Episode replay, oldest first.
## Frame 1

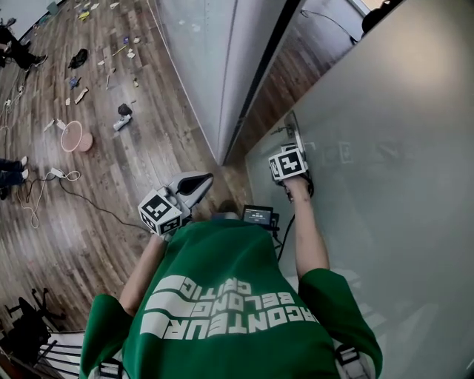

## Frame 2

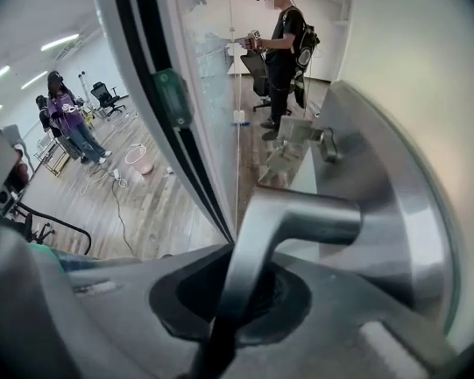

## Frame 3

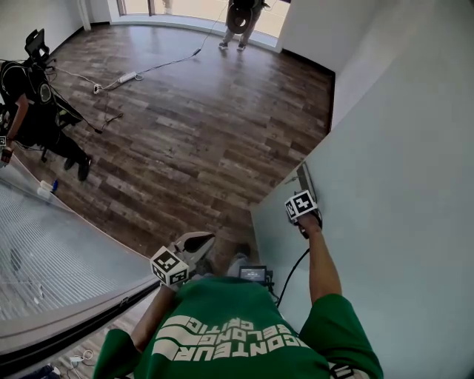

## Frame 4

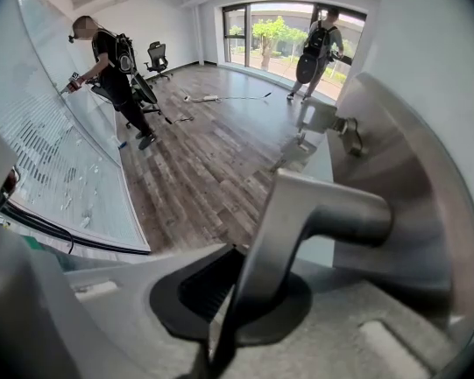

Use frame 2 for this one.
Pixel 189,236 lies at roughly 97 centimeters from the camera.
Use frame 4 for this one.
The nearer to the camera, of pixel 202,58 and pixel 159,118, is pixel 159,118.
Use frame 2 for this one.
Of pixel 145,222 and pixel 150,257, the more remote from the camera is pixel 145,222.
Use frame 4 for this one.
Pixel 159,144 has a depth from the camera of 145 centimeters.
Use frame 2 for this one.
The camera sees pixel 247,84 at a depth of 267 centimeters.
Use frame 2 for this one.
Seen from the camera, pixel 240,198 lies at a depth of 119 centimeters.
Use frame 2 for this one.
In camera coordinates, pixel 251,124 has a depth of 175 centimeters.
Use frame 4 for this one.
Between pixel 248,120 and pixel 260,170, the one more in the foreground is pixel 260,170.
